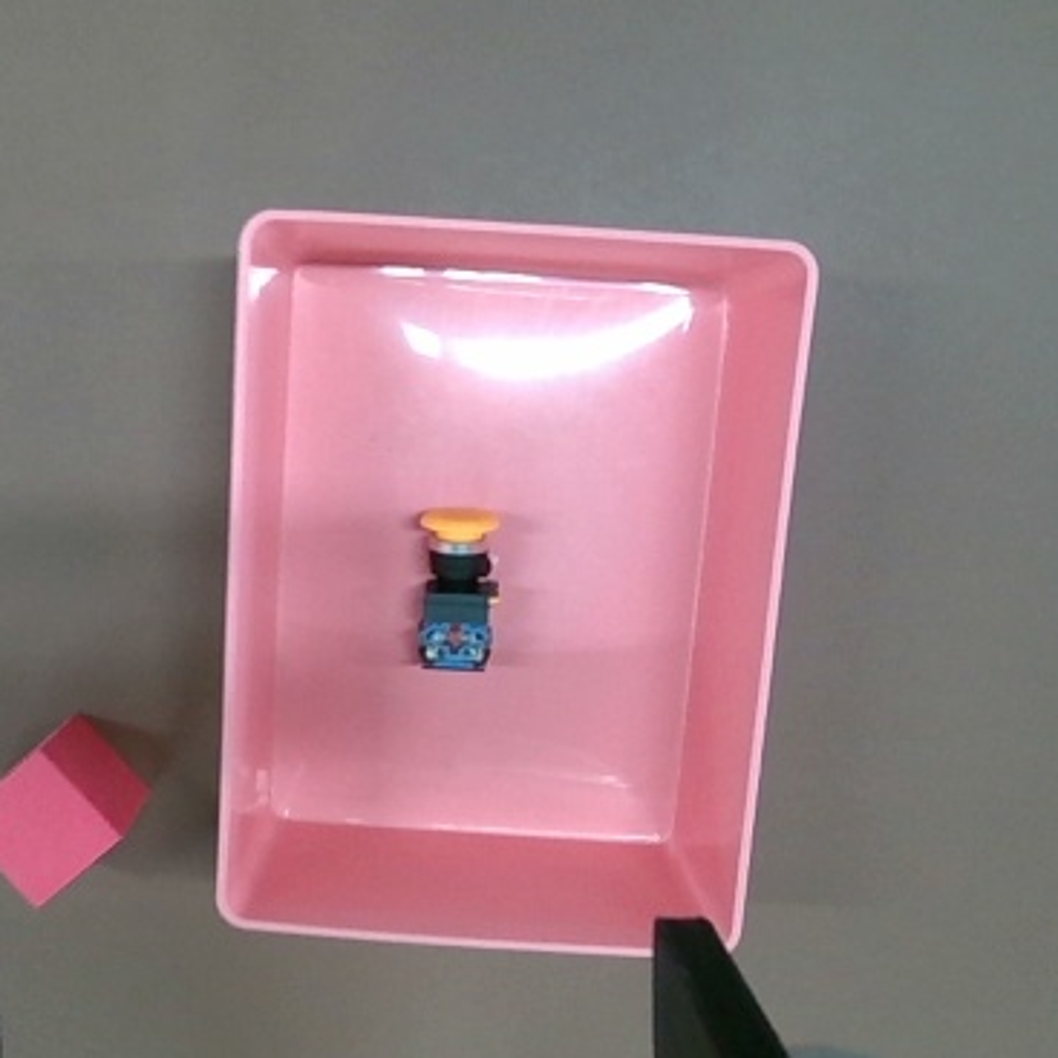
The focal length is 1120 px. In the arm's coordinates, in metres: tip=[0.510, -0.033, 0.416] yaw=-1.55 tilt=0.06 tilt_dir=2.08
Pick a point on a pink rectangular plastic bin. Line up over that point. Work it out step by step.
Pink rectangular plastic bin: at (586, 384)
Going straight down, the gripper lands at: (411, 534)
Offset right in the image: about 0.089 m
Offset up in the image: about 0.076 m
Image right, in the arm's axes = (cos(yaw), sin(yaw)) = (cos(-1.55), sin(-1.55)) = (0.021, -1.000)
Image up, in the arm's axes = (-sin(yaw), cos(yaw)) = (1.000, 0.021)
Move = offset right * image right + offset up * image up = 0.089 * (0.021, -1.000) + 0.076 * (1.000, 0.021) = (0.078, -0.087) m
New position = tip + move = (0.510, -0.033) + (0.078, -0.087) = (0.588, -0.120) m
Length of the move = sqrt(0.078^2 + (-0.087)^2) = 0.117 m
Lined up before moving (within 0.02 m)? 0.117 >= 0.02, so no
